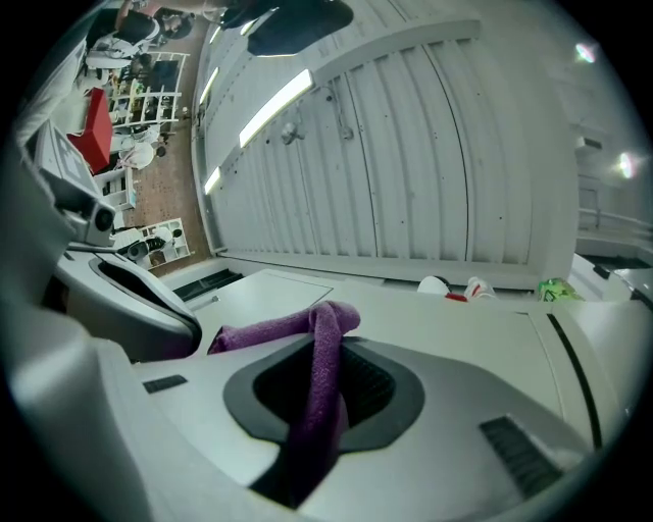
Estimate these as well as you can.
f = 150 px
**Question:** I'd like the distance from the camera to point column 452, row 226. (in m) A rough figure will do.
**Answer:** about 0.92 m

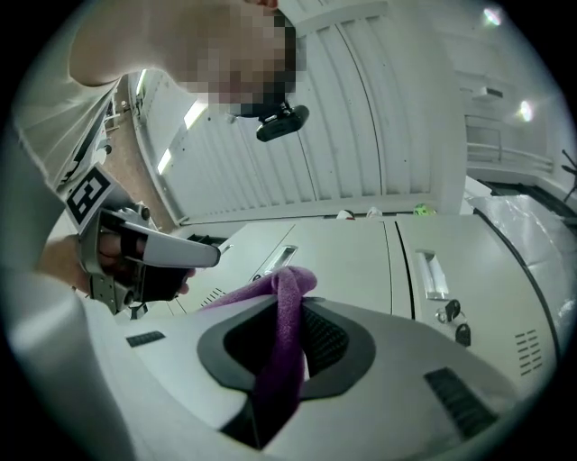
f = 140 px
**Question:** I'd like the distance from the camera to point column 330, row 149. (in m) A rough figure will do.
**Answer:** about 1.21 m

